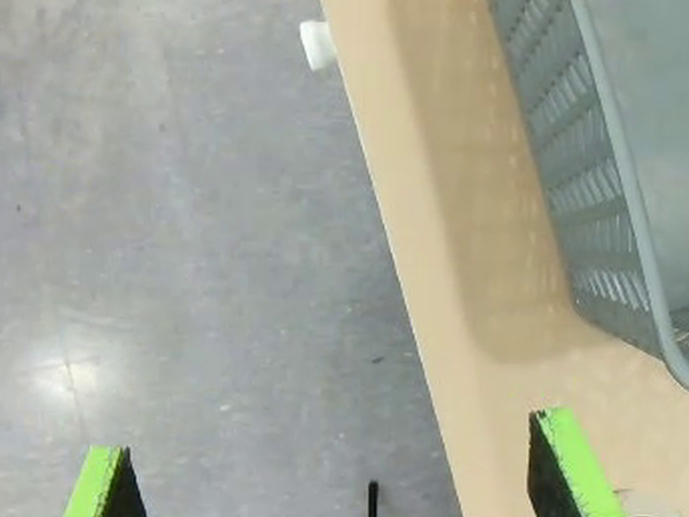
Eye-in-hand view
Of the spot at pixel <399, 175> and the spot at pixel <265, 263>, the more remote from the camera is the spot at pixel <265, 263>.
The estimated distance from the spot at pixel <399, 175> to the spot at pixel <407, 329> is 0.89 meters.
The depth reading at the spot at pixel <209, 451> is 1.21 meters.
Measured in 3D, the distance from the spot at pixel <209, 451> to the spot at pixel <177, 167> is 0.49 meters.
